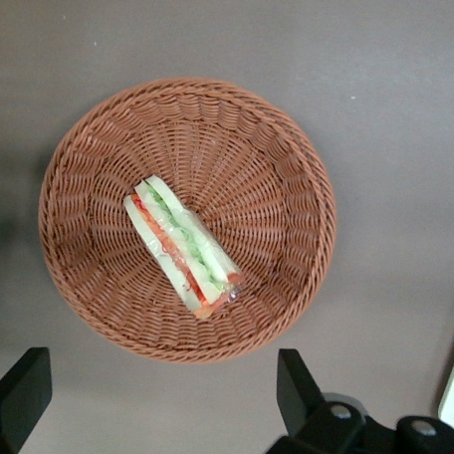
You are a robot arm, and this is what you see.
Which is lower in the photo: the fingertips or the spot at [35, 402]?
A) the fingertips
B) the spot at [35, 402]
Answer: B
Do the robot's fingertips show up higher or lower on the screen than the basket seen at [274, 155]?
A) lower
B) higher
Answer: A
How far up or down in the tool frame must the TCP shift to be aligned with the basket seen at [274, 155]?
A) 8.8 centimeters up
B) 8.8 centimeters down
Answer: A
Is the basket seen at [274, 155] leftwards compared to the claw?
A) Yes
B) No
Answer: B
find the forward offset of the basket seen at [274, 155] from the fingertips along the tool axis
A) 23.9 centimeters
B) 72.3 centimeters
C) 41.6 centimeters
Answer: A
